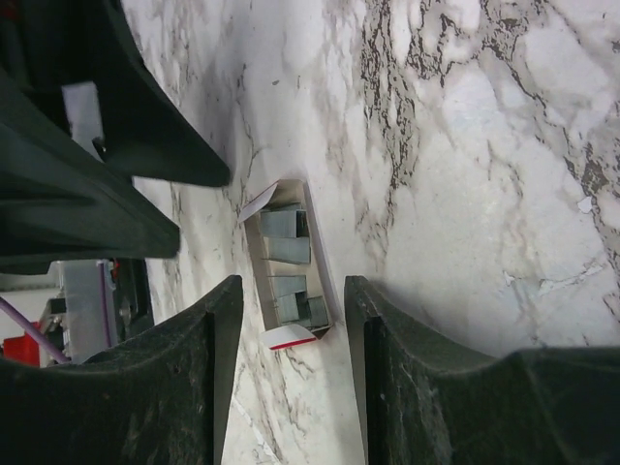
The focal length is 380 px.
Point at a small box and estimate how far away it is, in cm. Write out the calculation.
Pixel: (283, 244)
Endpoints: (272, 185), (301, 343)
Size in pixels = sqrt((301 - 272)^2 + (343 - 185)^2) = 161 px
Physical size ≈ 7.5 cm
Depth = focal length * physical size / size in pixels = 380 * 7.5 / 161 = 17.7 cm
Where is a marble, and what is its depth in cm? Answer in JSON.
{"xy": [449, 128], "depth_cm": 12.2}
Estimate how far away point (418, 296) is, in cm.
13.2
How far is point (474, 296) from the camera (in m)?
0.117
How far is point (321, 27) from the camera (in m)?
0.168
